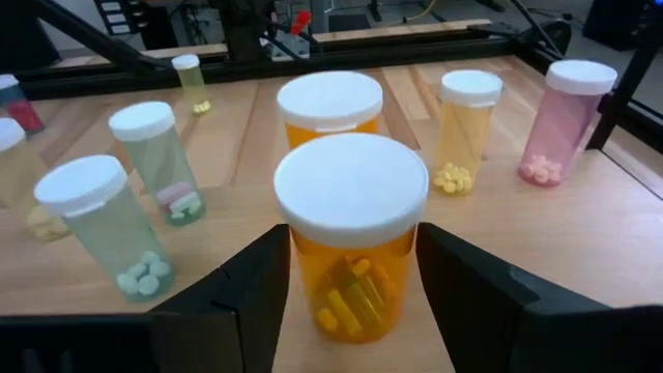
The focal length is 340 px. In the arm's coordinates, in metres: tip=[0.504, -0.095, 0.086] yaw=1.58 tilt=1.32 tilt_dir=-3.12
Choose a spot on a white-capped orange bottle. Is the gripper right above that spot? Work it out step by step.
White-capped orange bottle: pixel (350, 264)
Going straight down, the gripper lands at: (360, 241)
Error right in the image: about -0.004 m
Error up in the image: about -0.014 m
Image right, in the arm's axes = (cos(yaw), sin(yaw)) = (cos(1.58), sin(1.58)) = (-0.009, 1.000)
Image up, in the arm's axes = (-sin(yaw), cos(yaw)) = (-1.000, -0.009)
Move = error right * image right + error up * image up = -0.004 * (-0.009, 1.000) + (-0.014) * (-1.000, -0.009) = (0.014, -0.004) m
New position = tip + move = (0.504, -0.095) + (0.014, -0.004) = (0.518, -0.099) m
Distance to move = sqrt(0.014^2 + (-0.004)^2) = 0.015 m
Lined up (within 0.02 m)? 0.015 < 0.02, so yes
